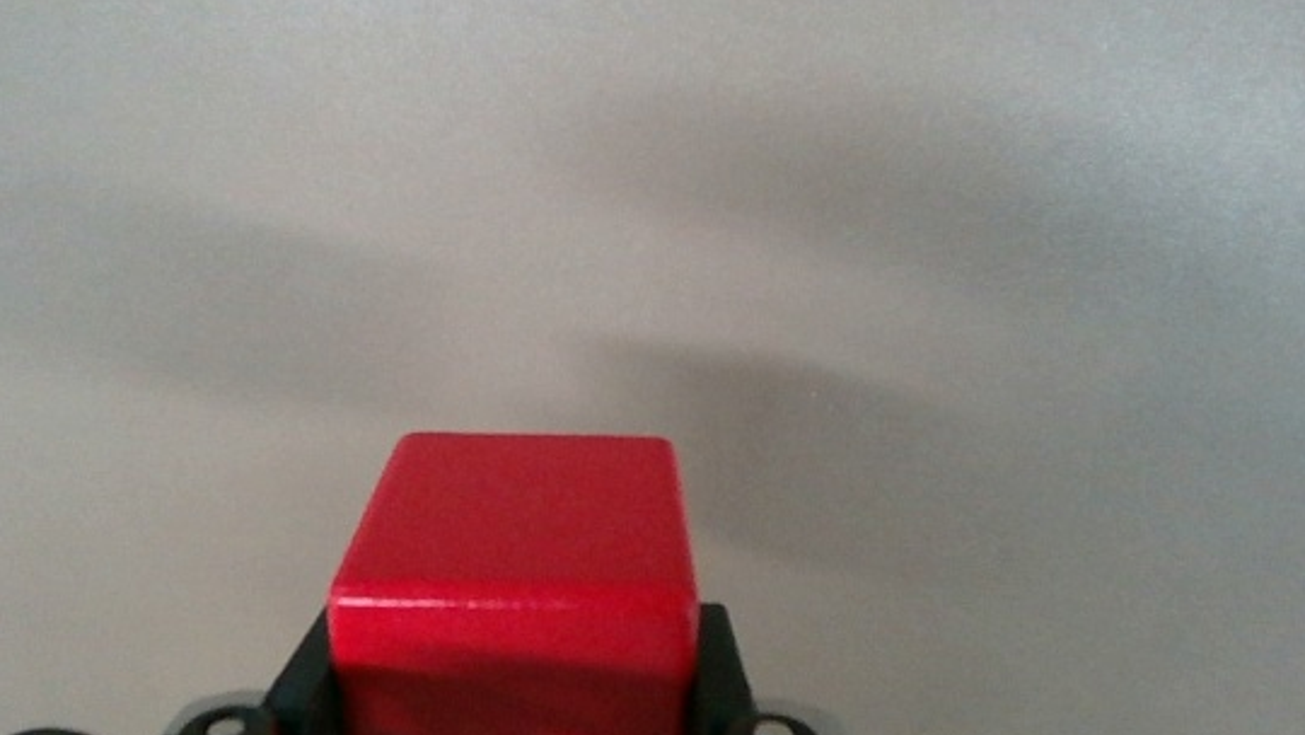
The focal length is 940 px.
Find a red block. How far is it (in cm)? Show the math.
Pixel: (506, 644)
Endpoints: (331, 644), (693, 654)
Size in pixels = sqrt((693 - 331)**2 + (654 - 644)**2) = 362 px
Actual size ~ 4.8 cm
Distance from the camera = focal length * actual size / size in pixels = 940 * 4.8 / 362 = 12.5 cm
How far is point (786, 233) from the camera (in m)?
0.266
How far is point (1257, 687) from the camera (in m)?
0.294
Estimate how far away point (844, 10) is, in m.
0.247
